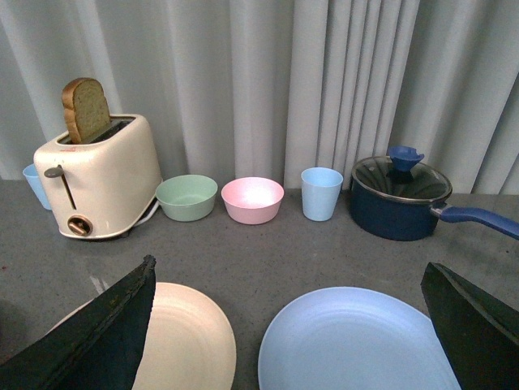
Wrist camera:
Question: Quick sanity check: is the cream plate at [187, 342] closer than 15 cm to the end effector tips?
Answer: No.

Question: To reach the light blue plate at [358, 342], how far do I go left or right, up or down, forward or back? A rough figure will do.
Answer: You'd move 11 cm to the right, 27 cm down and 17 cm forward.

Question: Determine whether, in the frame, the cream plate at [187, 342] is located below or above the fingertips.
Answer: The cream plate at [187, 342] appears below the fingertips in the frame.

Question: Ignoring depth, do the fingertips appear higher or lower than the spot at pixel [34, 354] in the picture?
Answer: In the picture, the fingertips appear higher than the spot at pixel [34, 354].

